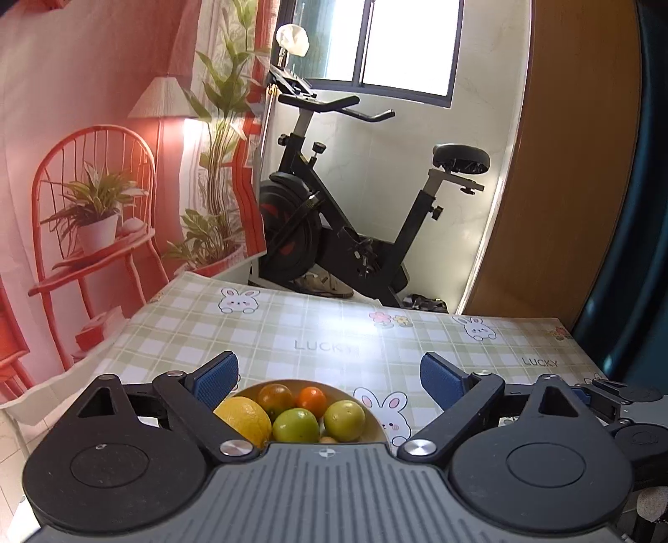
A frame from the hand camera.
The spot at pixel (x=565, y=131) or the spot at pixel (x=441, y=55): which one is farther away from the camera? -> spot at pixel (x=441, y=55)
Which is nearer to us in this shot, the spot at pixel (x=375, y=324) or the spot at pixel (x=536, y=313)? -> spot at pixel (x=375, y=324)
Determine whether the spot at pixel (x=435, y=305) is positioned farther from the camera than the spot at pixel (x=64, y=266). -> Yes
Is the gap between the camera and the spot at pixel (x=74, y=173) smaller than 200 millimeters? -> No
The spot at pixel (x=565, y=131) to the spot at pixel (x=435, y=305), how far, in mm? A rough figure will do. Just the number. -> 968
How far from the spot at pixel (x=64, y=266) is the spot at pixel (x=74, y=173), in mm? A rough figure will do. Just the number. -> 232
